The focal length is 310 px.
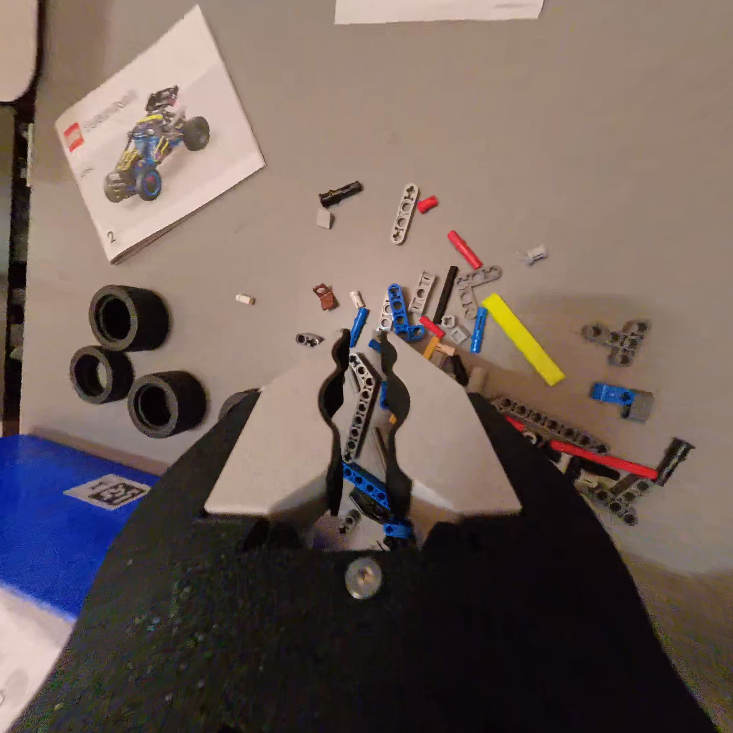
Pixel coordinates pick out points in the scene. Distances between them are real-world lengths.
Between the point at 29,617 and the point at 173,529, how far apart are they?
269 mm

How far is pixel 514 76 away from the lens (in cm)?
15.0

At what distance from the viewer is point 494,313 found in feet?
0.513

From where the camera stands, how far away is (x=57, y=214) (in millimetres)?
230

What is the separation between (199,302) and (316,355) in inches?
5.44

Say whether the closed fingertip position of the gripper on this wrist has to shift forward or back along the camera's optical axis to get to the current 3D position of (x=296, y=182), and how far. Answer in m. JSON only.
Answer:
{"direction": "forward", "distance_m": 0.030}

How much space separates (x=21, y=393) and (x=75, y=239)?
0.142 m

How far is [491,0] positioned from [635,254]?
5.48 inches

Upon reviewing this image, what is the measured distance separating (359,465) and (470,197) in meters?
0.164

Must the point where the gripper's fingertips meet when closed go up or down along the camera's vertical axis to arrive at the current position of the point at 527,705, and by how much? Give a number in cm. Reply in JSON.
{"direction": "down", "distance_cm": 5.7}

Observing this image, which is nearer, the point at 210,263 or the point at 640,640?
the point at 640,640

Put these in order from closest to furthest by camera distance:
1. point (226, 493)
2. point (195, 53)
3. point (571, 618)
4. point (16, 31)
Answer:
point (571, 618) → point (226, 493) → point (195, 53) → point (16, 31)

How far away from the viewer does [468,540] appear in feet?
0.201

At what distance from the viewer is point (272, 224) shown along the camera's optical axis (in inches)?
7.46

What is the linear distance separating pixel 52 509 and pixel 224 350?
12.8 cm

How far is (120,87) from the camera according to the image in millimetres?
202

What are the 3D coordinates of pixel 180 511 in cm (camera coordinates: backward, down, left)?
(-6.3, 3.0, 3.8)

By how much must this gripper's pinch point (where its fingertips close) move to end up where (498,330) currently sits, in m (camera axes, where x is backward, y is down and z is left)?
(-0.011, -0.005, -0.070)

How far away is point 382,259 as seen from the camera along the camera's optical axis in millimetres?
175

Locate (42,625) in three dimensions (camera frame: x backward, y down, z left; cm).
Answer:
(-20.2, 17.1, 21.3)

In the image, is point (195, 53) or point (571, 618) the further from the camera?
point (195, 53)

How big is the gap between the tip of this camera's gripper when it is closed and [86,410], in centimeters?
24.5

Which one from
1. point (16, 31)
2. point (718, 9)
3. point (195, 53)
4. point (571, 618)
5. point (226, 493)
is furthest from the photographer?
point (16, 31)

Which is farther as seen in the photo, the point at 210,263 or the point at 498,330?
the point at 210,263

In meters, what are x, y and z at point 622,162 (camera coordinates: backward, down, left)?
(-0.143, -0.095, -0.119)

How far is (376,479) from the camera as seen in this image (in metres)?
0.186

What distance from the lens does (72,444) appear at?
0.824 feet
